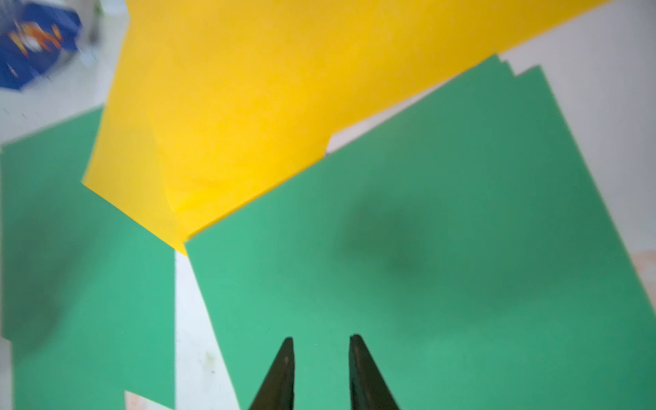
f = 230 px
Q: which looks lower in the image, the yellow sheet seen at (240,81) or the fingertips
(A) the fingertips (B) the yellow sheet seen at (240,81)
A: (A) the fingertips
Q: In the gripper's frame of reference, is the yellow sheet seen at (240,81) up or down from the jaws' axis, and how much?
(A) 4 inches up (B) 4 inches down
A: (A) 4 inches up
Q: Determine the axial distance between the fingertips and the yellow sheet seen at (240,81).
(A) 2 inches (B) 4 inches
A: (B) 4 inches
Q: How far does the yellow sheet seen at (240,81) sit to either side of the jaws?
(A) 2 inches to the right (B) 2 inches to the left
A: (B) 2 inches to the left
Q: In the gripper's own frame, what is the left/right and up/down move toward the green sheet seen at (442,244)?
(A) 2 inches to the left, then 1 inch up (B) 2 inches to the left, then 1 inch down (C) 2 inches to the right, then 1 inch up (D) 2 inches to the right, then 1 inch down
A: (C) 2 inches to the right, then 1 inch up
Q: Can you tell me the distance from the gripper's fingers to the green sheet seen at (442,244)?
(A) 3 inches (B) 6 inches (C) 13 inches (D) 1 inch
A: (A) 3 inches
